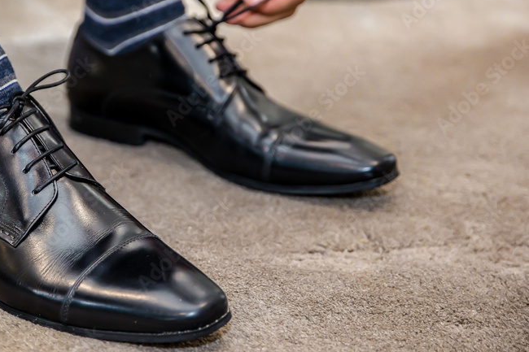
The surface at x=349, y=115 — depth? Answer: 1.084 metres
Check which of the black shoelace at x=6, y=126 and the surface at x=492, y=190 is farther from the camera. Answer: the surface at x=492, y=190
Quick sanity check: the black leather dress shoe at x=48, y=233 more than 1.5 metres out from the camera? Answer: no
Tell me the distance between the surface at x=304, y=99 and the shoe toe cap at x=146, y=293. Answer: 0.500 metres
